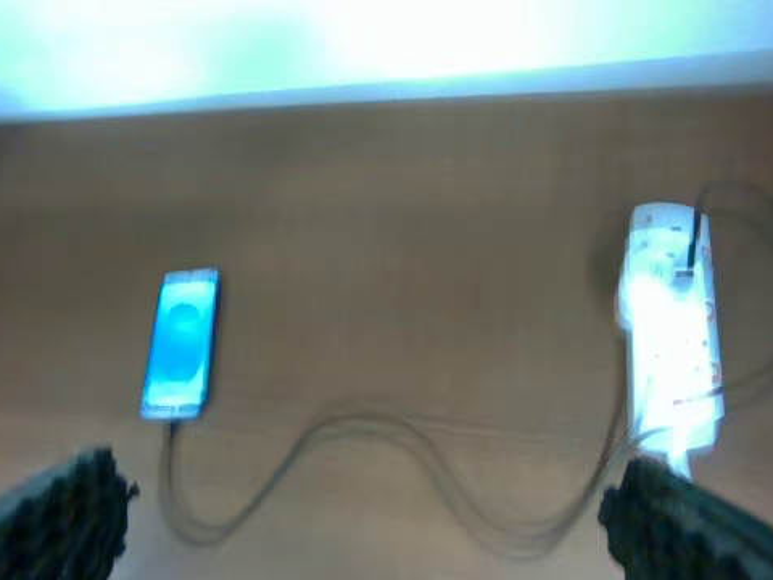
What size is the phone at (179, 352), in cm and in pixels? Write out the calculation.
Physical span ≈ 17.0 cm
Opposite edges: (172, 418), (188, 271)
Span in the image = √((188 - 172)² + (418 - 271)²) = 148 px
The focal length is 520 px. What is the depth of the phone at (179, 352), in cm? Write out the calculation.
Depth = focal length · physical span / span in the image = 520 · 17.0 / 148 = 59.7 cm
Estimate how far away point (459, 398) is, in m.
0.51
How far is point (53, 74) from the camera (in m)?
0.69
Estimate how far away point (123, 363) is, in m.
0.60
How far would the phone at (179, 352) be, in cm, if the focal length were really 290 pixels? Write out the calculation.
Depth = focal length · physical span / span in the image = 290 · 17.0 / 148 = 33.3 cm
